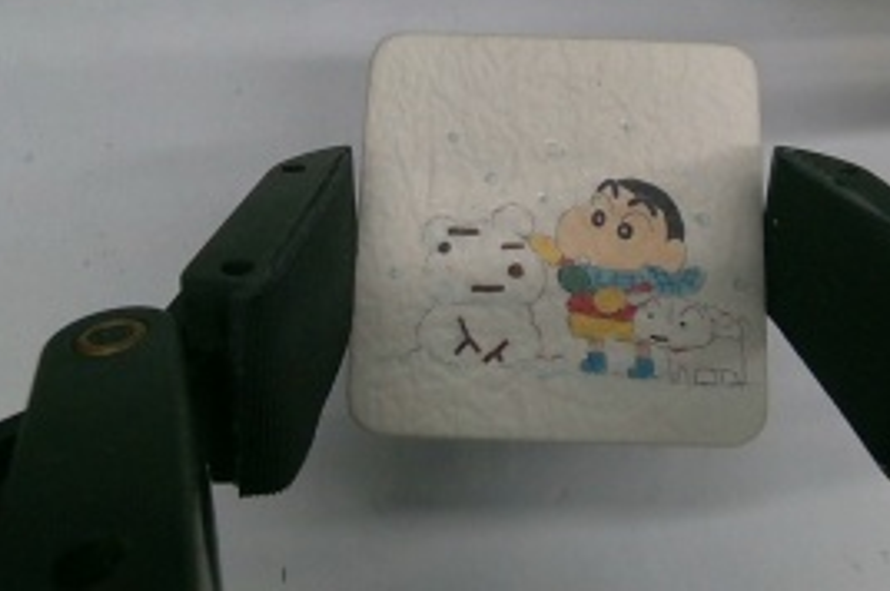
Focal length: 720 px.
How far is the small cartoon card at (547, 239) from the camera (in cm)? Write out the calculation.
True span ≈ 5.1 cm
Endpoints: (361, 233), (759, 246)
Span in pixels = √((759 − 361)² + (246 − 233)²) = 398 px
Depth = focal length × true span / span in pixels = 720 × 5.1 / 398 = 9.2 cm
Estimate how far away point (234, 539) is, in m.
0.12
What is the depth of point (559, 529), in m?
0.13
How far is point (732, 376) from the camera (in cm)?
8.9
